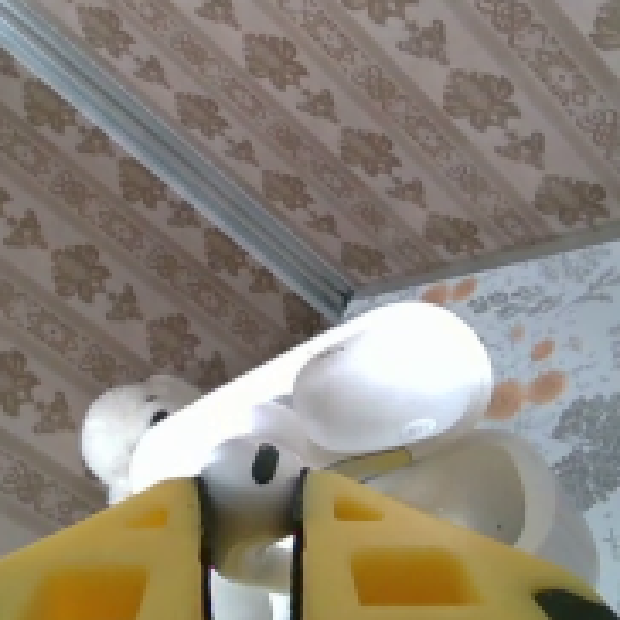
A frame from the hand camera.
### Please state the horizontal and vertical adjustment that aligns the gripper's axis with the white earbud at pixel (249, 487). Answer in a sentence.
The in-plane displacement between the gripper axis and the white earbud at pixel (249, 487) amounts to 0 millimeters left and 8 millimeters up.

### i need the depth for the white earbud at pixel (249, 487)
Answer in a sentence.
Measured from the camera, the white earbud at pixel (249, 487) is 87 millimeters away.

